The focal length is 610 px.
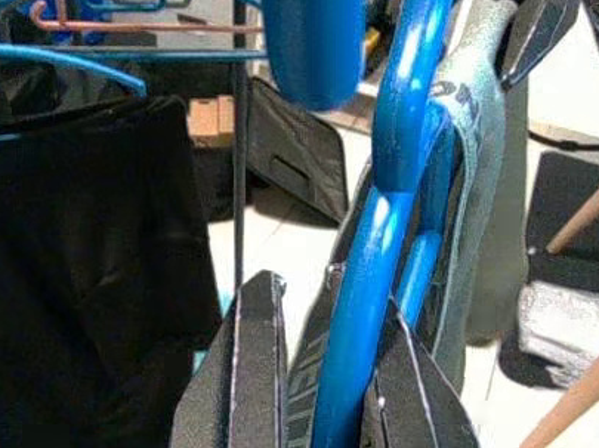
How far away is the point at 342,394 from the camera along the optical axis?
79 mm

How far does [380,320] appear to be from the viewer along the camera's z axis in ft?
0.265

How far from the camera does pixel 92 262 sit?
0.488 meters

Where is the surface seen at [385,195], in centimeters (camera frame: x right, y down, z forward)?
(1.2, -0.4, 8.7)

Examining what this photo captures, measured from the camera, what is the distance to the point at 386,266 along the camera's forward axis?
0.083m

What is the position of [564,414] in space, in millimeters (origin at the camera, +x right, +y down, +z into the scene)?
(418, 302, 984)

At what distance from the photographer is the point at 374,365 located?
0.081 m

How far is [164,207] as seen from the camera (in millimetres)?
505

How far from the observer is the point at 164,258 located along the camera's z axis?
53.5 cm

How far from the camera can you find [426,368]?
8.1 cm

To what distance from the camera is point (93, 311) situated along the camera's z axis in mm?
510
